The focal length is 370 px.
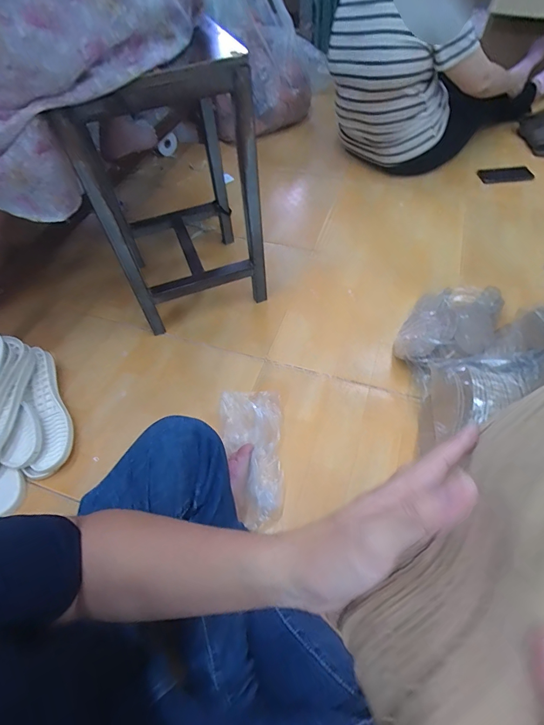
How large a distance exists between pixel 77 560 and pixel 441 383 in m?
0.580

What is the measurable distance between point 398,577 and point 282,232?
3.546ft

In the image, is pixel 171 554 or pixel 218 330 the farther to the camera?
pixel 218 330

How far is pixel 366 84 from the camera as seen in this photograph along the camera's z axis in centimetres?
113.0

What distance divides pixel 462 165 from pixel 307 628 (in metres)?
1.452

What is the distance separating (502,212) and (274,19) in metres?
1.157

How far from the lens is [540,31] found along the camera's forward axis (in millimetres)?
1492

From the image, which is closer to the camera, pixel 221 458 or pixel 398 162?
pixel 221 458

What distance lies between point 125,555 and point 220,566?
0.288ft

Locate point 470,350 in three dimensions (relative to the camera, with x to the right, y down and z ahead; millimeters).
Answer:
(387, -24, 719)

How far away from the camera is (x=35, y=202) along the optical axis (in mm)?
630

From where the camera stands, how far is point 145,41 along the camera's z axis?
504 millimetres

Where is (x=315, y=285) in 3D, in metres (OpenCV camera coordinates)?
(0.111, -0.199, 0.949)

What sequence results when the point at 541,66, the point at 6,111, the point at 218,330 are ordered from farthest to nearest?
the point at 541,66 > the point at 218,330 > the point at 6,111

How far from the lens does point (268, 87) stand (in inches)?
52.66

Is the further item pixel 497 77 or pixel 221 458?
pixel 497 77

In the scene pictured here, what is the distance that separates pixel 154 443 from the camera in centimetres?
49.2

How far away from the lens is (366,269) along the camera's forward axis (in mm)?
967

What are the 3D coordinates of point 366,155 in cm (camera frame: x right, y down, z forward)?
(31.9, -70.2, 125.5)

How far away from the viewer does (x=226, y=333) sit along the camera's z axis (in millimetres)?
916

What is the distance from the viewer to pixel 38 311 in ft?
3.294

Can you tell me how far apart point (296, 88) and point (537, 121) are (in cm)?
88.2

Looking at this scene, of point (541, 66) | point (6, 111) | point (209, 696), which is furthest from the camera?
point (541, 66)
